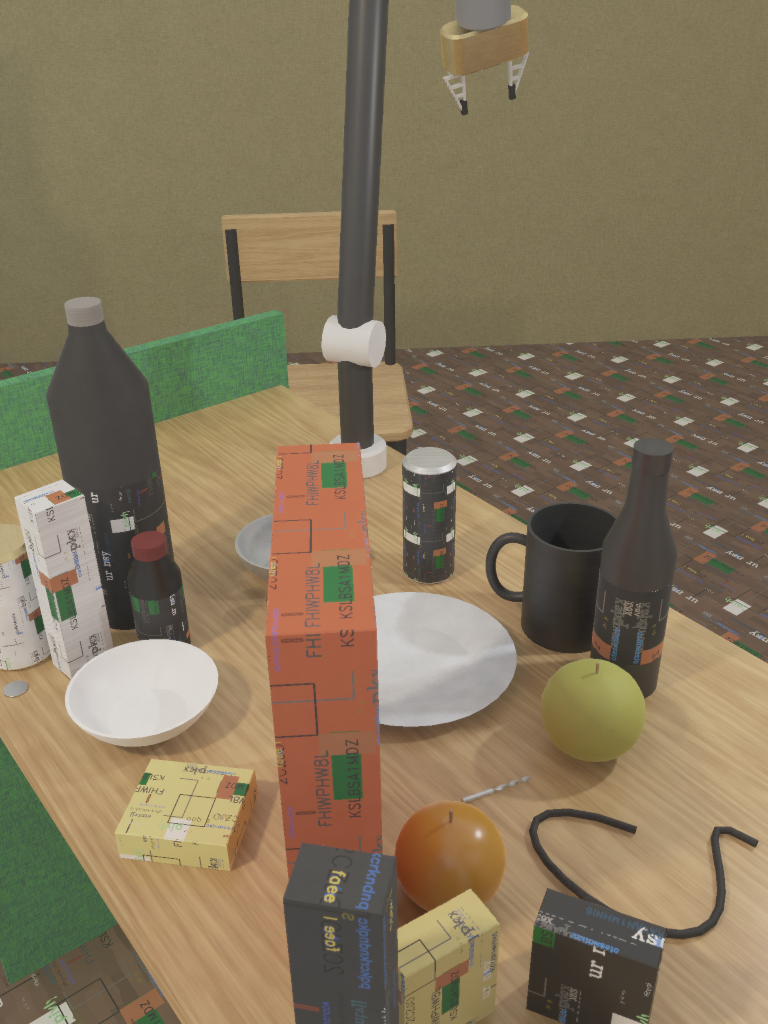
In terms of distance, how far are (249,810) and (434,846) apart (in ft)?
0.564

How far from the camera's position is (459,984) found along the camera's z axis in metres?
0.590

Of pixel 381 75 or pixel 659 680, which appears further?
pixel 381 75

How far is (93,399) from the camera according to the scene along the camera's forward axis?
0.853m

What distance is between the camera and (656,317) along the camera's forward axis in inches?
155.21

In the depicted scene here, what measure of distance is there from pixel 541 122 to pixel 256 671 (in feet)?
10.207

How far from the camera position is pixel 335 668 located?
0.515m

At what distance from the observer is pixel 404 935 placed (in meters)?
0.578

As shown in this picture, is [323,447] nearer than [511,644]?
Yes

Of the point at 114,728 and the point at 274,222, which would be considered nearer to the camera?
the point at 114,728

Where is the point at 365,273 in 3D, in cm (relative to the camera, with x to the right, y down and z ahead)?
(-2.1, -26.4, 111.9)

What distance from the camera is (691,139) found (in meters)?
3.606

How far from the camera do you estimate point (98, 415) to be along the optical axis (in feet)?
2.810

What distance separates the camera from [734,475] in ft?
9.932

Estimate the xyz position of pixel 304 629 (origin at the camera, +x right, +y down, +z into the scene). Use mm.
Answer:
(-40, 59, 505)

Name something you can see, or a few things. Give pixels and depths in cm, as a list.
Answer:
- box (449, 963): 57.4 cm

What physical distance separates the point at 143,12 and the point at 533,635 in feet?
10.117

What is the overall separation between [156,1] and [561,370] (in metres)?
1.860
